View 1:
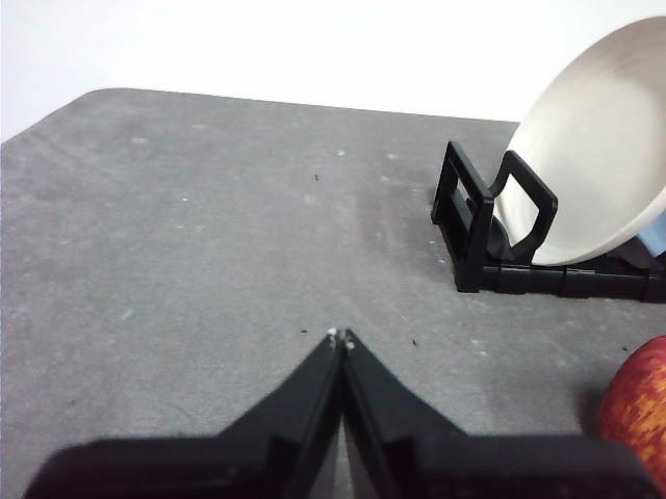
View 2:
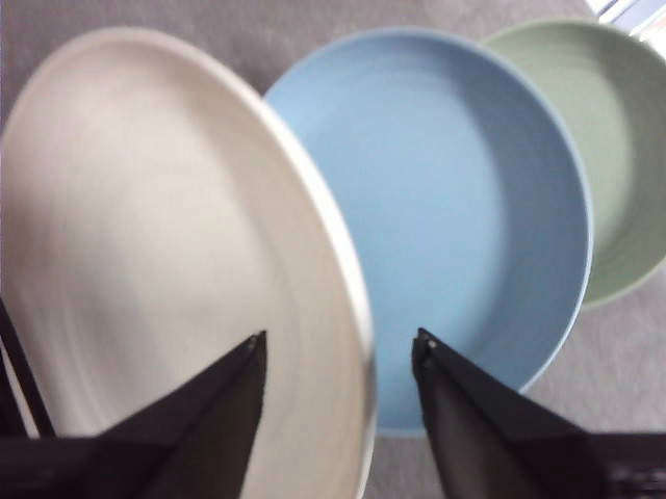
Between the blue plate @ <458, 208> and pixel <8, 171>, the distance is 21.1 centimetres.
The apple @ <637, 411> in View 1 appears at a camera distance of 21.1 centimetres.
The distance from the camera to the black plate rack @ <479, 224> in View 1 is 34.0 centimetres.
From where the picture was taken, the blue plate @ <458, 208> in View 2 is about 24.7 centimetres away.
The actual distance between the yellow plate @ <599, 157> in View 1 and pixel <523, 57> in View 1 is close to 43.3 centimetres.
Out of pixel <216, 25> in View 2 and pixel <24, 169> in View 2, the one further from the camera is pixel <216, 25> in View 2.
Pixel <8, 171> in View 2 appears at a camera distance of 20.8 centimetres.
